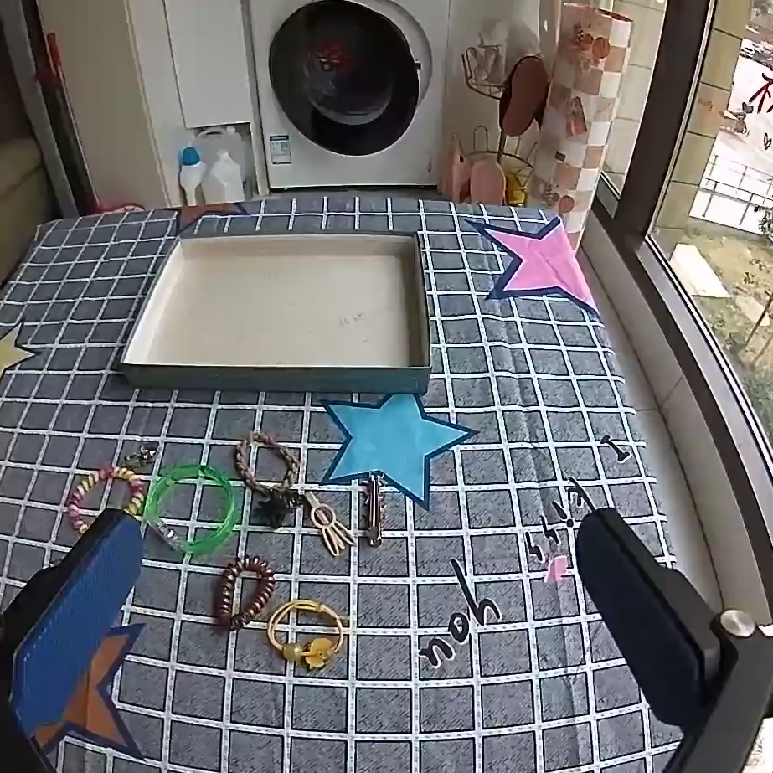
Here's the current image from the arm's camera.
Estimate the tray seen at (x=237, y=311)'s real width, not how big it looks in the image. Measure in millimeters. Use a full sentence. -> The true width of the tray seen at (x=237, y=311) is 301 millimeters.
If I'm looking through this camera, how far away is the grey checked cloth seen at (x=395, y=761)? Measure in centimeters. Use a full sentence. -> In this image, the depth of the grey checked cloth seen at (x=395, y=761) is roughly 26.4 centimeters.
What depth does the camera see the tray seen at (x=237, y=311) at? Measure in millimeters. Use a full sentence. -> The tray seen at (x=237, y=311) lies at roughly 534 millimeters from the camera.
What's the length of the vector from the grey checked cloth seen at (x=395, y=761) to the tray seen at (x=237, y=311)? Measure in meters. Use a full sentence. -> Measured in 3D, the distance from the grey checked cloth seen at (x=395, y=761) to the tray seen at (x=237, y=311) is 0.442 meters.
